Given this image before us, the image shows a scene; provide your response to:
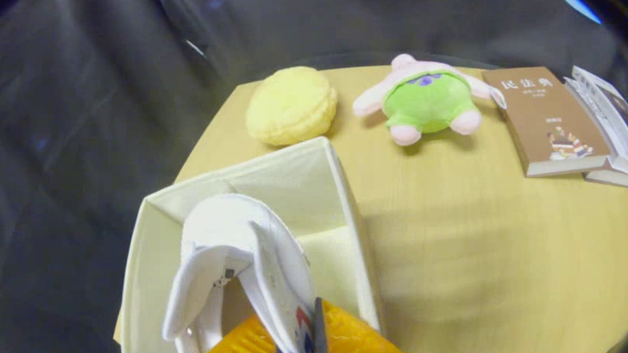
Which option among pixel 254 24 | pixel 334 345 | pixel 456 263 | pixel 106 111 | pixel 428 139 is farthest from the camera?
pixel 254 24

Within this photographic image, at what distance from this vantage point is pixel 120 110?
19.59 inches

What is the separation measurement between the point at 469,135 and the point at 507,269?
0.812ft

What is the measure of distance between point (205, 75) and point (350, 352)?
35.16 inches

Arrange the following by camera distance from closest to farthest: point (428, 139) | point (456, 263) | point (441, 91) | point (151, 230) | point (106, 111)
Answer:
point (151, 230)
point (456, 263)
point (441, 91)
point (428, 139)
point (106, 111)

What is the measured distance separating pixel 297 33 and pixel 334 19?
0.412 ft

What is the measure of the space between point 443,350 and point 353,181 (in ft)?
0.940

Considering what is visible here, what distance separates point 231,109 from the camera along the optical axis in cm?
65.6

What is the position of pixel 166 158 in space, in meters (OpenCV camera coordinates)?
(-0.407, -0.068, 0.631)

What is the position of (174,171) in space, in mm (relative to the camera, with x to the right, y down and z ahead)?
(-395, -28, 655)

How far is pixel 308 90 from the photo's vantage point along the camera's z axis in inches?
16.20

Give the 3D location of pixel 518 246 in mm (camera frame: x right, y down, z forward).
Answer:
(261, 89, 236)

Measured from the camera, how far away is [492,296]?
0.211 meters

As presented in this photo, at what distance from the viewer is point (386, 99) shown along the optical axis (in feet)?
1.174

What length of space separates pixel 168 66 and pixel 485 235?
860 millimetres

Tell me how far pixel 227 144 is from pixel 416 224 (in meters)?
0.423

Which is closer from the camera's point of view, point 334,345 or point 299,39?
point 334,345

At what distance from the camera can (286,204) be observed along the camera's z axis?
25.3 centimetres

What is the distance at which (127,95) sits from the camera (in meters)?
0.508

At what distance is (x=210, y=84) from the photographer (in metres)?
0.763

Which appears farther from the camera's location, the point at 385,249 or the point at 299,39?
the point at 299,39

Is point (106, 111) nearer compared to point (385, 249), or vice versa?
point (385, 249)

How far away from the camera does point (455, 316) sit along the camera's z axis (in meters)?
0.212
